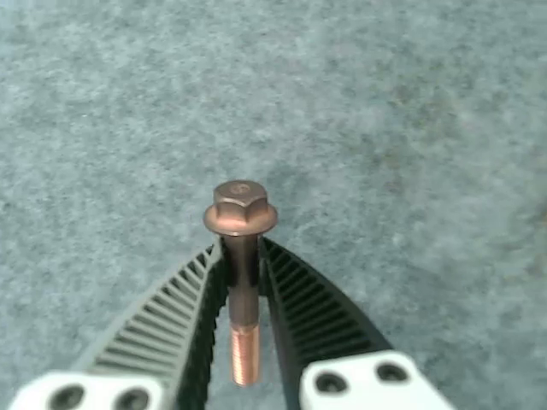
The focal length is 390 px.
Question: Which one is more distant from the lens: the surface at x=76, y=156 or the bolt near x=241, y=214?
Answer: The surface at x=76, y=156 sits farther back.

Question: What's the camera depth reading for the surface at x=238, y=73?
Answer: Roughly 15.1 centimeters from the viewpoint.

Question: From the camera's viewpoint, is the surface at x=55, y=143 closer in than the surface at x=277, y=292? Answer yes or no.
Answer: no

